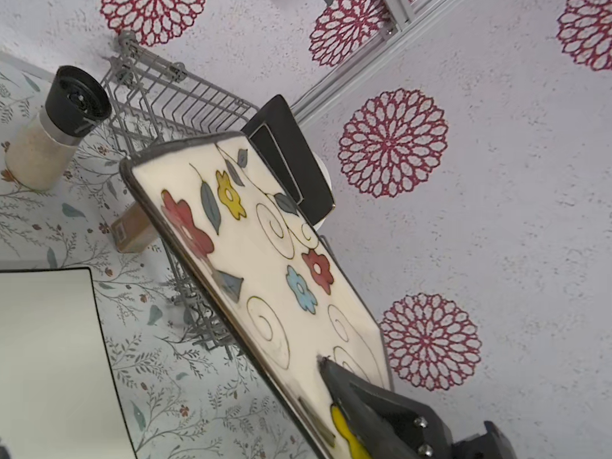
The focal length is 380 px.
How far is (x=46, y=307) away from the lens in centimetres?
31.3

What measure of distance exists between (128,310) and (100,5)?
16.28 inches

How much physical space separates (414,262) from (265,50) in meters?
0.488

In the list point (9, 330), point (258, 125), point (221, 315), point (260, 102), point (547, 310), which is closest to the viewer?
point (221, 315)

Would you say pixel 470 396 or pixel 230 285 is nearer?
pixel 230 285

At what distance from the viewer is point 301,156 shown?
0.601 meters

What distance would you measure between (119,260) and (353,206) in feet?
1.877

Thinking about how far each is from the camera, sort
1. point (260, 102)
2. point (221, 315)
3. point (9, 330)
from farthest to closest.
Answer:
point (260, 102) > point (9, 330) > point (221, 315)

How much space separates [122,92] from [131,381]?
46.6 cm

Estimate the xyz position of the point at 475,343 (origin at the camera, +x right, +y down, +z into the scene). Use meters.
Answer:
(0.289, 0.196, 0.795)

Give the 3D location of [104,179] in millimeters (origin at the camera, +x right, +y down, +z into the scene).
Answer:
(-284, -68, 492)

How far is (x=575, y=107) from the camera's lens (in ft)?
2.536

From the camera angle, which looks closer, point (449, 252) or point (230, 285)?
point (230, 285)

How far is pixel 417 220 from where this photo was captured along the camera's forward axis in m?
0.853

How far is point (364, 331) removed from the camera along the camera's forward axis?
332 mm

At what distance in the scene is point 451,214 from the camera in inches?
32.66

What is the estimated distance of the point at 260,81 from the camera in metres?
0.822

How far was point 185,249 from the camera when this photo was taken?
0.520ft

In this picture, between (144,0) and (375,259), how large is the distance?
0.631 metres

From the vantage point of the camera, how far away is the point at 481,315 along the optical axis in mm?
797

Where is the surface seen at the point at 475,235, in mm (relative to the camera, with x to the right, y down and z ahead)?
(291, 13, 811)

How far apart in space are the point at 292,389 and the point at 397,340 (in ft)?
2.306
